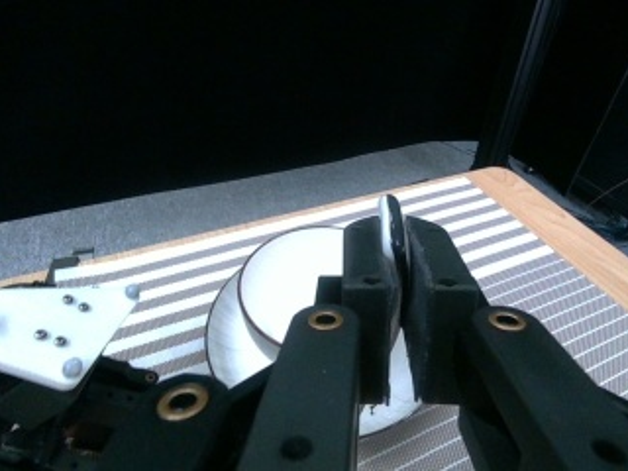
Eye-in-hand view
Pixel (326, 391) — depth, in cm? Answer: 5.5
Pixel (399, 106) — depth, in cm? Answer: 140.5
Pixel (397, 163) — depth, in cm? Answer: 173.7
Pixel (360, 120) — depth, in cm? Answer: 139.1
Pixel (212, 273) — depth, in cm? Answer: 39.5
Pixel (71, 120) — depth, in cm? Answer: 112.9
